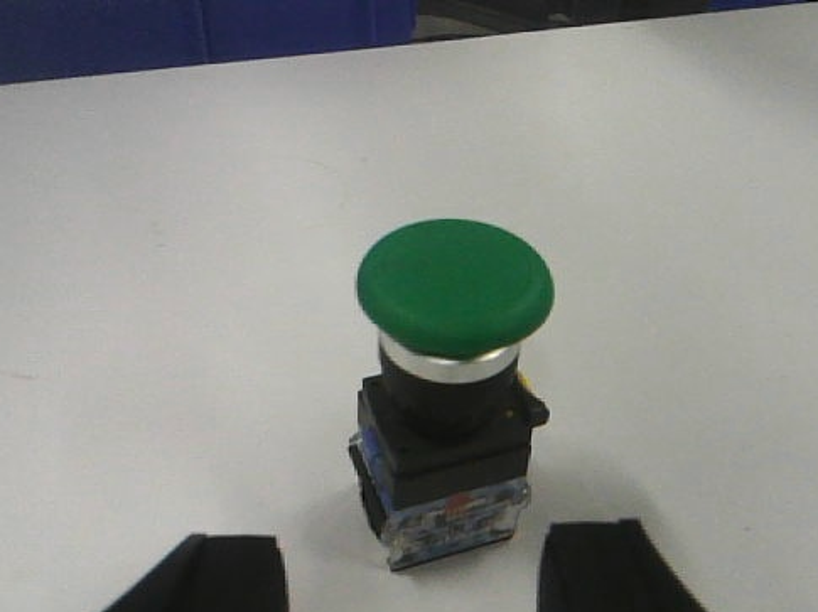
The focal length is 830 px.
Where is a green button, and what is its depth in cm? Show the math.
Location: (456, 287)
Endpoints: (358, 289), (552, 289)
Size in pixels = 552 − 358 = 194 px
Physical size ≈ 3.8 cm
Distance from the camera = focal length × physical size / size in pixels = 830 × 3.8 / 194 = 16.3 cm
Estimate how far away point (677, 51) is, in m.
0.445
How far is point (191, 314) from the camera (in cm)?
27.5
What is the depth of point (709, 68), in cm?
42.8
